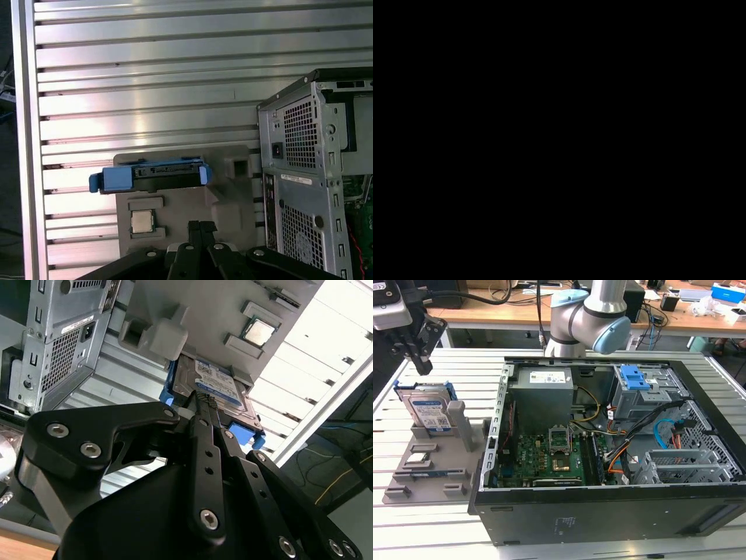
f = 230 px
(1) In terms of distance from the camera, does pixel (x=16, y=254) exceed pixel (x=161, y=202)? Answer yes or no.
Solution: Yes.
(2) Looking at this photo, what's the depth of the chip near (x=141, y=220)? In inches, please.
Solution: 14.0
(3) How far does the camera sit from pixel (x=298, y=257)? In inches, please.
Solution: 10.6
